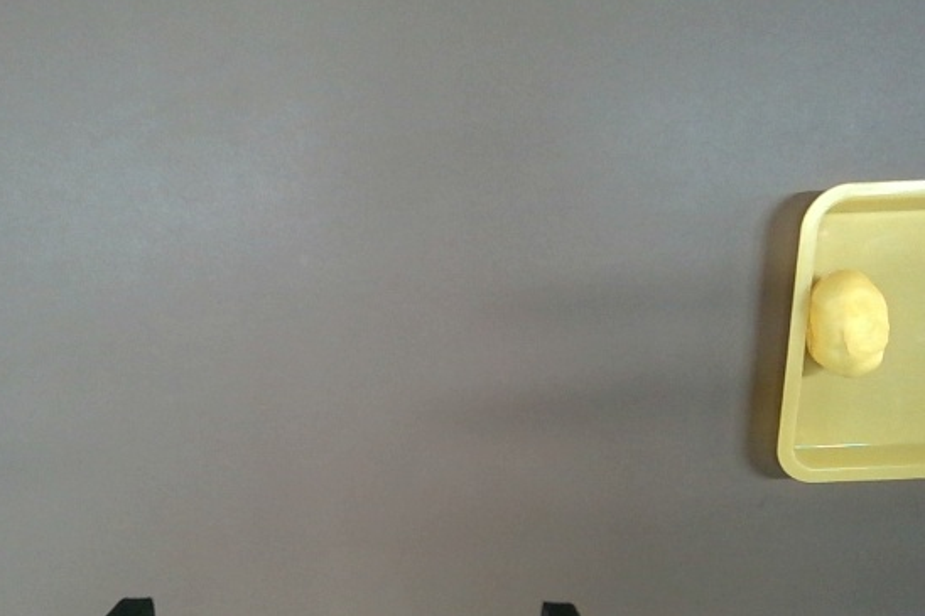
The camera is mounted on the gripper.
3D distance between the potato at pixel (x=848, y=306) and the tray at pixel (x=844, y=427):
0.13 m
